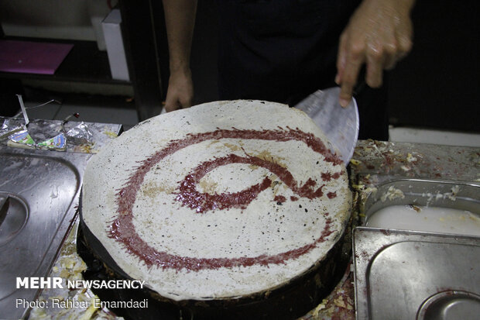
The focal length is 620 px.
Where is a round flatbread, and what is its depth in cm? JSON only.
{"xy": [217, 198], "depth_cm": 92.5}
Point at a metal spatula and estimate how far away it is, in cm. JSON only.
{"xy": [334, 120], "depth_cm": 99.3}
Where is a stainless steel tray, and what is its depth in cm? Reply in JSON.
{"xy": [425, 200], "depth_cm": 102.9}
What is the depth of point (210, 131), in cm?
102.0
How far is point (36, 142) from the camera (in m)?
1.076
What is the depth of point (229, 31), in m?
1.166
